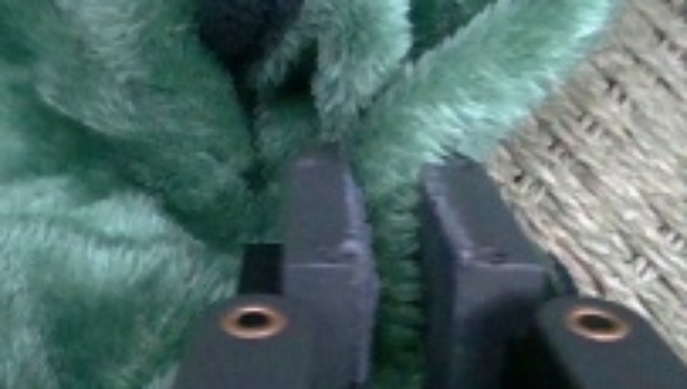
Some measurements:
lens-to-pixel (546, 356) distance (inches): 2.7
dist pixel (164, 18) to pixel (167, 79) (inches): 0.4
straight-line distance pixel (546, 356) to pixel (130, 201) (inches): 2.8
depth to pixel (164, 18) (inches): 4.0
